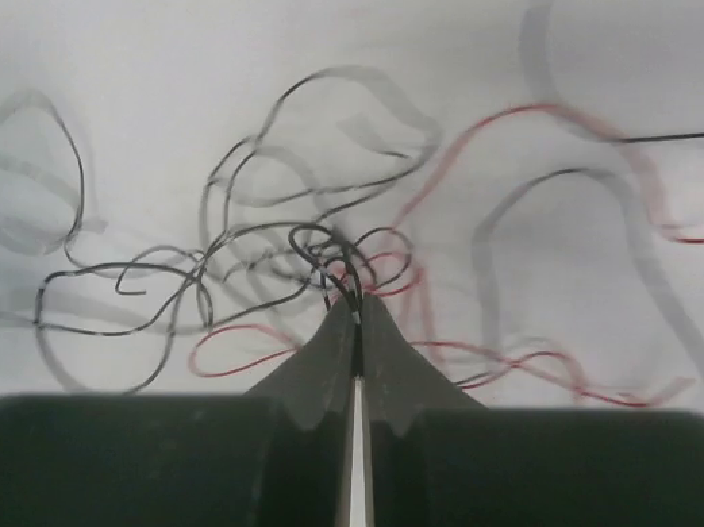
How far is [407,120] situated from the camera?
9.82 inches

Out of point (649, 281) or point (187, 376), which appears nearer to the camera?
point (649, 281)

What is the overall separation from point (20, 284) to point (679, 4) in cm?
42.2

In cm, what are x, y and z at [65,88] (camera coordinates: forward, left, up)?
(33.5, 18.2, 11.2)

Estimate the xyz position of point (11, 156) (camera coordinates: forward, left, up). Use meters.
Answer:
(0.364, 0.235, 0.074)

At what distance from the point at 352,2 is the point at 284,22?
3.8 centimetres

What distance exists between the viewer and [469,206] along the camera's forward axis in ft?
0.797

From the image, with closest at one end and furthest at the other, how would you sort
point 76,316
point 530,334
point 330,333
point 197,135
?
point 330,333 → point 530,334 → point 197,135 → point 76,316

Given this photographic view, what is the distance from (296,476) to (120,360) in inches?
13.40

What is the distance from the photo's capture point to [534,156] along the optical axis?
0.229 m

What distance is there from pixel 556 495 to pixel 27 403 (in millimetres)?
33

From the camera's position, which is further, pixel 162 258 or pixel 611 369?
pixel 162 258

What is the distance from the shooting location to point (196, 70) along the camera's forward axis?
29.3cm

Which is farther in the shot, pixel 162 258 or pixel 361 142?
pixel 162 258

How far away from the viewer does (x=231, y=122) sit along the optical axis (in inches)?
11.35

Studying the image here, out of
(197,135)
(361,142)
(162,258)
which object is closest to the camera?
(361,142)

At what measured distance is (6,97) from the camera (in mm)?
358

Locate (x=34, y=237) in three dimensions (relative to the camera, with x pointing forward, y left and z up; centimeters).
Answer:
(36.6, 21.9, 1.9)

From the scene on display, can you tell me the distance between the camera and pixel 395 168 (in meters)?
0.255

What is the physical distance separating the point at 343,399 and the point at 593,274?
0.589ft

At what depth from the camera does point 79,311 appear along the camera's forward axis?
14.10 inches

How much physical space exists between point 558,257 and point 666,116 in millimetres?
70

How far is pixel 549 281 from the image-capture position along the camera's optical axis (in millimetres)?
233
